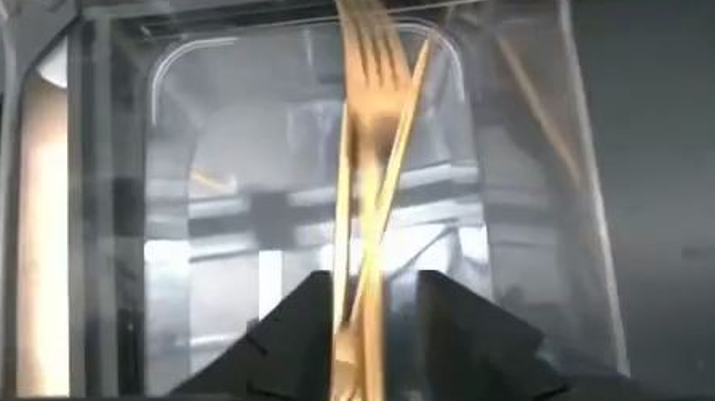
Compute the depth of the gold fork near (363, 184) in camera coordinates. A rough figure will do.
=> ~0.23 m
The surface at (362, 93) is how far from the camera? A rough figure will do.
=> ~0.24 m
Find the distance between the surface at (141, 59) and the camera. A rough figure will do.
=> ~0.24 m
what depth is the surface at (503, 285) at
A rough figure will do.
=> ~0.23 m
Camera-to-surface at (301, 184) range? A rough figure will do.
=> ~0.23 m
What's the camera's distance to the surface at (679, 111)? A rough figure will do.
=> ~0.24 m
The surface at (301, 61) is how far from the camera? A rough figure will do.
=> ~0.25 m
How far back from the lens is the surface at (600, 245)? A rough figure will do.
=> ~0.23 m
